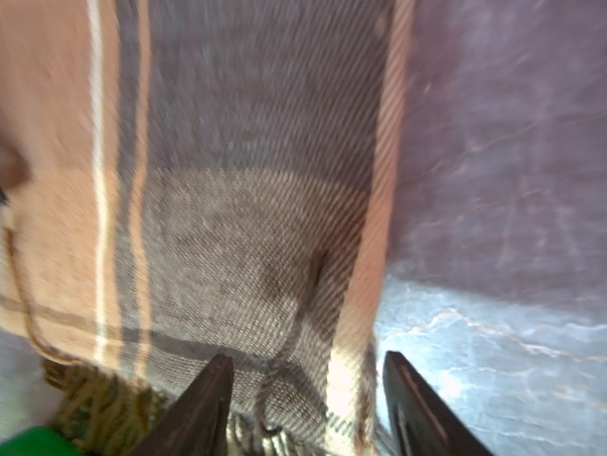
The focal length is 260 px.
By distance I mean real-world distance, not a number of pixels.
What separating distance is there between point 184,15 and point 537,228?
167 mm

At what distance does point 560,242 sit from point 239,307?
0.140 m

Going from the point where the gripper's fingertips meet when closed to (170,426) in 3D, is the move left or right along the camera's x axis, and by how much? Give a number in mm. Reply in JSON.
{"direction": "left", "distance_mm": 34}

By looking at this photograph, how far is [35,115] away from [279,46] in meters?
0.159

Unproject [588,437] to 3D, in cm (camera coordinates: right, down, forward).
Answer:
(12.1, 8.3, 10.8)

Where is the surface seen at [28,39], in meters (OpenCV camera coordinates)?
(-0.160, -0.102, 0.147)

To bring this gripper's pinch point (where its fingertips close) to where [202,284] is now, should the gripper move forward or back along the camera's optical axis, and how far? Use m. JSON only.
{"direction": "forward", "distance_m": 0.030}

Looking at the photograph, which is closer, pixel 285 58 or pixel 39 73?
pixel 285 58

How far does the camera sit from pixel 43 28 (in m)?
0.142

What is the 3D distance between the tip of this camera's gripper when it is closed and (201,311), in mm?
64

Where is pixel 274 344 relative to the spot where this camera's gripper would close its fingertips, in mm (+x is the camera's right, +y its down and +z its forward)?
(-15, 4, 31)

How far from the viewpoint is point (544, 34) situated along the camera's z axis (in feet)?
0.309

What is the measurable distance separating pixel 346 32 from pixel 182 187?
3.61 inches

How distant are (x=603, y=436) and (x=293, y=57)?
0.191 meters

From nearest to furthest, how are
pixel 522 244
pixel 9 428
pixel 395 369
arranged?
pixel 395 369
pixel 522 244
pixel 9 428

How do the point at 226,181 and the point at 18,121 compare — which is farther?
the point at 18,121

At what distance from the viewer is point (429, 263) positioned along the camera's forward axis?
0.393ft

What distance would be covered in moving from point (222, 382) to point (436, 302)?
0.098 metres

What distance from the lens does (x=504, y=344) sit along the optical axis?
11.4 cm

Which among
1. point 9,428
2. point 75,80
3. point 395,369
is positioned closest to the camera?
point 395,369

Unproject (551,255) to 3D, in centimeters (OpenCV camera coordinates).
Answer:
(10.1, 1.1, 10.3)

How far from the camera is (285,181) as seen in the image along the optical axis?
0.108 m

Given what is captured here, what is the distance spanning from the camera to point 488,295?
0.113 metres

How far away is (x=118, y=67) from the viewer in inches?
4.93

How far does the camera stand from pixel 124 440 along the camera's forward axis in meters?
0.215

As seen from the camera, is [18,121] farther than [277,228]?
Yes

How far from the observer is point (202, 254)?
123mm
